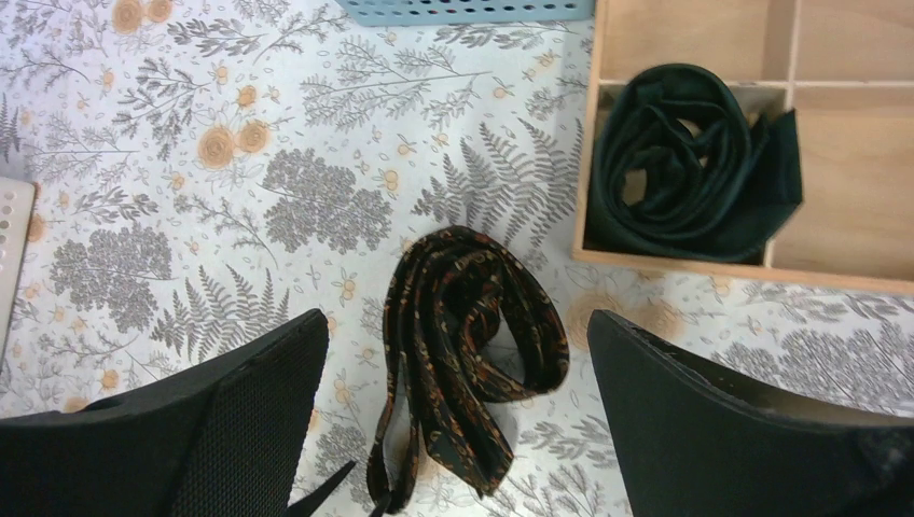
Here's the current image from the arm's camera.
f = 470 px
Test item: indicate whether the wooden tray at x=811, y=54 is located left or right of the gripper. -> right
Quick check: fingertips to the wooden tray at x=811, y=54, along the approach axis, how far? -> 22.0 centimetres
